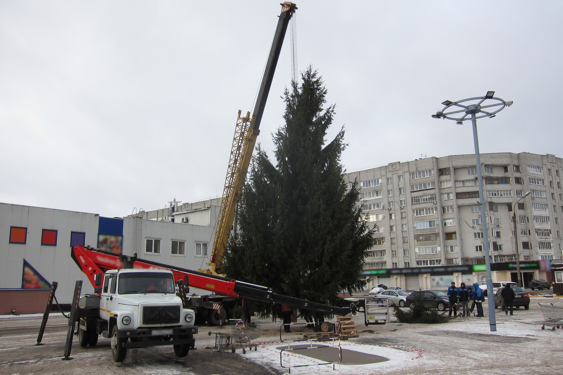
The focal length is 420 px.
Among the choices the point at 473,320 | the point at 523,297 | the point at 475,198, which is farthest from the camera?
the point at 475,198

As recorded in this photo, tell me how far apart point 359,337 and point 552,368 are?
6.83 m

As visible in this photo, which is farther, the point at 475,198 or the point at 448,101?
the point at 475,198

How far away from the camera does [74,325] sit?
36.9 feet

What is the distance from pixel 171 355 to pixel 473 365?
786cm

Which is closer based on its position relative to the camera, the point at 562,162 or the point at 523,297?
the point at 523,297

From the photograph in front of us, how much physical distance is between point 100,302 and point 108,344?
2.43 meters

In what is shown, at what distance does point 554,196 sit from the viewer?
238 ft

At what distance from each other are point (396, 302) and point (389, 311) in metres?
5.69

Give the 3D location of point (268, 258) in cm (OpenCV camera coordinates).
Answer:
(-55, 291, 1725)

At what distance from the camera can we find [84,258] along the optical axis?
46.7 ft

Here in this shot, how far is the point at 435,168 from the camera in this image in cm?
7125

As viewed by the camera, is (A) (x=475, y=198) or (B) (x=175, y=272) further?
(A) (x=475, y=198)

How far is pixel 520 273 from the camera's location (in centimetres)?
6328

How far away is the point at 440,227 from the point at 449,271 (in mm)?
9296

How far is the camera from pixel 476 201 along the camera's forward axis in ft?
224

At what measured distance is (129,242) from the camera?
117ft

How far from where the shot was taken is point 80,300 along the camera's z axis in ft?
42.5

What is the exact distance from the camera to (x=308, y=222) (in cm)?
1692

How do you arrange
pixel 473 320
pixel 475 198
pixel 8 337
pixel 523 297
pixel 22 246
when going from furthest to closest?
pixel 475 198 → pixel 22 246 → pixel 523 297 → pixel 473 320 → pixel 8 337

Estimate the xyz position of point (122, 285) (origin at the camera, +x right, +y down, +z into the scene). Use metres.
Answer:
(-4.29, 2.64, 11.35)

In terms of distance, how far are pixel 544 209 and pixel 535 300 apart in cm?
4106

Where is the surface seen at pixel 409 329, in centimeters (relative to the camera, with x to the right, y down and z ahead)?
(537, 593, 1759)
